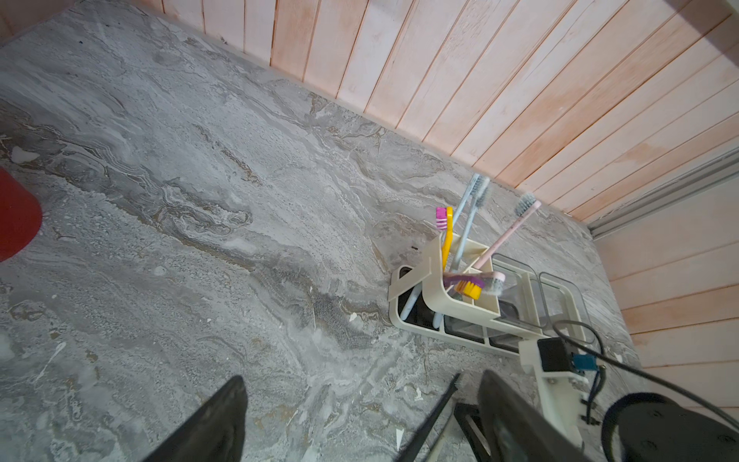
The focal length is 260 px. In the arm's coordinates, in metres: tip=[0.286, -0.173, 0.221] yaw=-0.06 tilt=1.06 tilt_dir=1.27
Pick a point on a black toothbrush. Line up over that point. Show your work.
Black toothbrush: at (414, 446)
Going straight down, the gripper lands at: (281, 395)
Gap right in the image ~ 0.148 m
Gap up in the image ~ -0.045 m
Image right, in the arm's axes = (cos(yaw), sin(yaw)) = (cos(-0.06), sin(-0.06)) = (0.998, -0.060)
Image up, in the arm's axes = (-sin(yaw), cos(yaw)) = (0.060, 0.998)
Move = gap right * image right + gap up * image up = 0.148 * (0.998, -0.060) + (-0.045) * (0.060, 0.998) = (0.145, -0.054) m
Target = tip + move = (0.286, -0.173) + (0.145, -0.054) = (0.431, -0.227) m
Distance to move = sqrt(0.145**2 + (-0.054)**2) = 0.155 m
Lined up before moving (within 0.02 m)? 0.155 >= 0.02, so no
